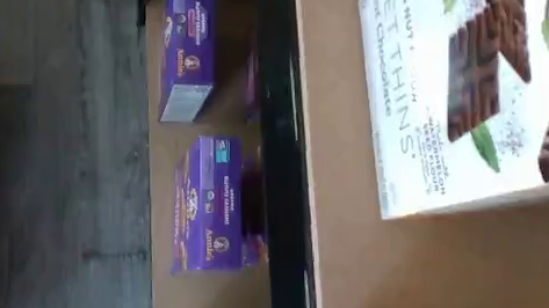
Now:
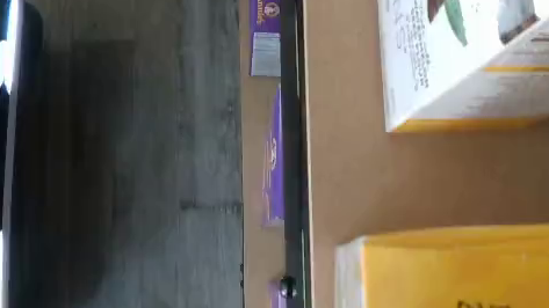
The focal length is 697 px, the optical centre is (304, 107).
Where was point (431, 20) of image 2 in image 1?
[451, 140]
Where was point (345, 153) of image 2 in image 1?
[349, 240]
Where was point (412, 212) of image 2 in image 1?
[408, 291]
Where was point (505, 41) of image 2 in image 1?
[547, 180]
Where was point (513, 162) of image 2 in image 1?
[487, 243]
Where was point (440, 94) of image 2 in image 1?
[460, 202]
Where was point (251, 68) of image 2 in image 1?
[161, 115]
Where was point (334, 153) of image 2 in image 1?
[340, 241]
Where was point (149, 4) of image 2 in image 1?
[49, 47]
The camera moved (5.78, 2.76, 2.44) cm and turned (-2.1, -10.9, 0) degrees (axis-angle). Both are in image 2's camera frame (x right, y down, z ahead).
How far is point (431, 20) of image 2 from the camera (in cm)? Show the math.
In image 1: (451, 140)
Lens distortion: small
With the camera's turn undone = (451, 140) rotated by (2.1, 10.9, 0) degrees = (597, 116)
Disparity in x = 597 - 431 = 166 px
Pixels from centre = 597 - 304 = 293 px
Depth = (focal length · move right - pixels from centre · move ahead) / disparity = (697 · 5.78 - 293 · 2.44) / 166 = (4028.66 - 714.92) / 166 = 3313.74 / 166 = 20.0 cm
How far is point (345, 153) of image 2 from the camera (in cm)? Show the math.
In image 1: (349, 240)
Lens distortion: small
With the camera's turn undone = (349, 240) rotated by (2.1, 10.9, 0) degrees = (485, 217)
Disparity in x = 485 - 345 = 140 px
Pixels from centre = 485 - 304 = 181 px
Depth = (focal length · move right - pixels from centre · move ahead) / disparity = (697 · 5.78 - 181 · 2.44) / 140 = (4028.66 - 441.64) / 140 = 3587.02 / 140 = 25.6 cm
